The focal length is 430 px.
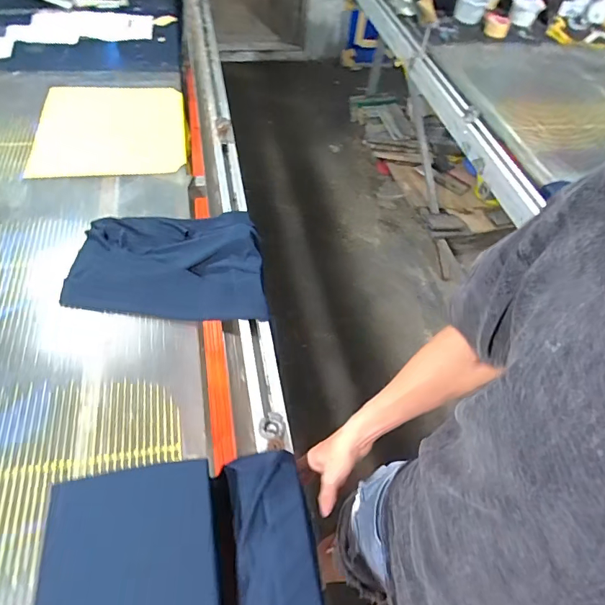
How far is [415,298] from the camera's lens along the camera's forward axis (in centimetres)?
201.1

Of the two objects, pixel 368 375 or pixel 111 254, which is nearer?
pixel 111 254

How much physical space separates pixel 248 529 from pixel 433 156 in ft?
7.792

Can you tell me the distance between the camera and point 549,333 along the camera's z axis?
0.262 meters

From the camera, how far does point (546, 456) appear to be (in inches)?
9.61

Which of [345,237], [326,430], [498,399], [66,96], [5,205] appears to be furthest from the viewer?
[345,237]

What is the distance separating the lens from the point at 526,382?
0.268m

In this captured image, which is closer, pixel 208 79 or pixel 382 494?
pixel 382 494

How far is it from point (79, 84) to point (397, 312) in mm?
1451

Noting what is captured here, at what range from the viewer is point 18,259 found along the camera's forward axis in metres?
0.802

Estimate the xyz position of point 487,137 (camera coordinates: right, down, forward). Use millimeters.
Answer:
(554, -494, 1276)

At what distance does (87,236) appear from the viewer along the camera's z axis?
2.753 feet

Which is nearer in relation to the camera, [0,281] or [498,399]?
[498,399]

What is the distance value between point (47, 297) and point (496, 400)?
2.425 ft

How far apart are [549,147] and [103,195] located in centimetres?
128.2

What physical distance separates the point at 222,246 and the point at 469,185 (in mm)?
2023

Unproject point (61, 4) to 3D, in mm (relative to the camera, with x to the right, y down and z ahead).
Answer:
(-830, -1026, 1471)

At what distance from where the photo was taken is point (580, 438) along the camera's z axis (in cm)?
22.7

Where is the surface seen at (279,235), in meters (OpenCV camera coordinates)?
(-0.111, -0.327, 2.097)

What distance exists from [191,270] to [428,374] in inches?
18.99

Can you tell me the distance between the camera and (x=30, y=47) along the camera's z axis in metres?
1.265

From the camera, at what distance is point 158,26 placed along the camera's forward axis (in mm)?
1437

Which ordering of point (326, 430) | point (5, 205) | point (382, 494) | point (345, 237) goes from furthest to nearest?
point (345, 237), point (326, 430), point (5, 205), point (382, 494)
